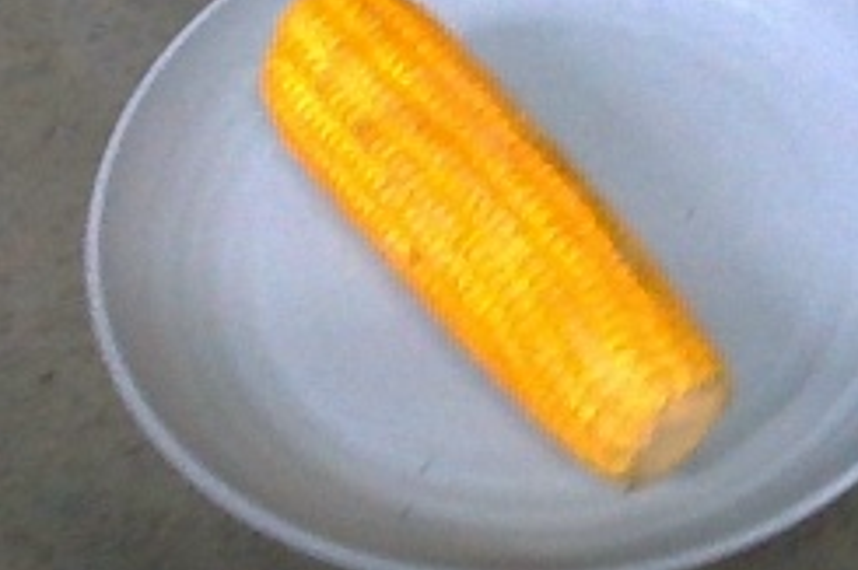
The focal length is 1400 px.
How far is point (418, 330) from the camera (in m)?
0.349
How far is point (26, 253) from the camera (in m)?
0.389
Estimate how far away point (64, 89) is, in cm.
42.7
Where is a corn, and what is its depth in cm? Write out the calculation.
Position in the image: (386, 110)
Edge pixels: (418, 292), (565, 162)
Size in pixels = √((565 - 418)² + (292 - 162)²) = 196 px
Actual size ≈ 4.5 cm
Depth = focal length × actual size / size in pixels = 1400 × 4.5 / 196 = 32.1 cm
